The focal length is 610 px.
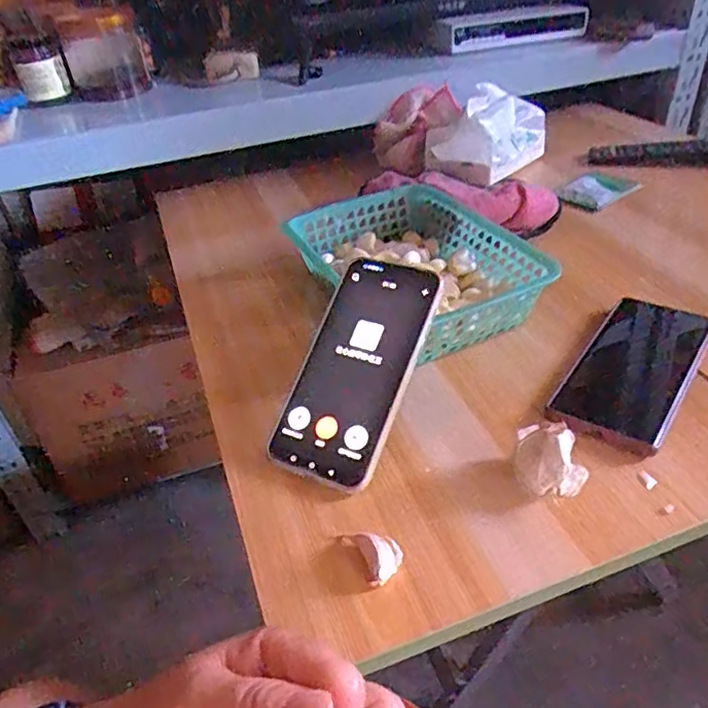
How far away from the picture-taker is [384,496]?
38.2cm

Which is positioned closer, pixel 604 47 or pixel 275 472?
pixel 275 472

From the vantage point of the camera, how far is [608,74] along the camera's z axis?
893 mm

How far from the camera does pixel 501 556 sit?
0.347 metres

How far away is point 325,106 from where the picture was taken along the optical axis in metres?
0.843

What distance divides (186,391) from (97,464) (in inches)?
7.47

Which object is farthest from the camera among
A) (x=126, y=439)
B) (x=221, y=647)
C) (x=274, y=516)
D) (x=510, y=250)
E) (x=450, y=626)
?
(x=126, y=439)

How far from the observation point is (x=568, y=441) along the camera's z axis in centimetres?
36.9

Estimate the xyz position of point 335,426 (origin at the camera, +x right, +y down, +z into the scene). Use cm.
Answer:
(-1.2, 4.8, 40.1)

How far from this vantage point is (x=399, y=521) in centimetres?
36.7

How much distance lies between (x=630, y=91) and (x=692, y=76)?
102 mm

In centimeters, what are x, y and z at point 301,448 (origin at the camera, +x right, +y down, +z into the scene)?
(-3.5, 6.3, 40.3)

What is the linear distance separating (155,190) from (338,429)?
0.537m

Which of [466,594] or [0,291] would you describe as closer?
[466,594]

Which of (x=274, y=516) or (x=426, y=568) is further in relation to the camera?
(x=274, y=516)

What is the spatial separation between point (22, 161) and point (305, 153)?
336 mm

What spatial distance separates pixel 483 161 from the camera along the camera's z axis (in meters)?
0.705

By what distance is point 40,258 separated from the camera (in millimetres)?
932

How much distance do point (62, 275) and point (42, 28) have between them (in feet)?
1.142

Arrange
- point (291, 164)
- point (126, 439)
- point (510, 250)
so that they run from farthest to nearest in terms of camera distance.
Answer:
point (126, 439) → point (291, 164) → point (510, 250)

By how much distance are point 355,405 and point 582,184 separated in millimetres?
469

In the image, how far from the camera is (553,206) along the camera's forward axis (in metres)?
0.617

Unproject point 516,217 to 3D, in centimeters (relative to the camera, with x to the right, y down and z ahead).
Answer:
(16.1, -13.5, 60.1)
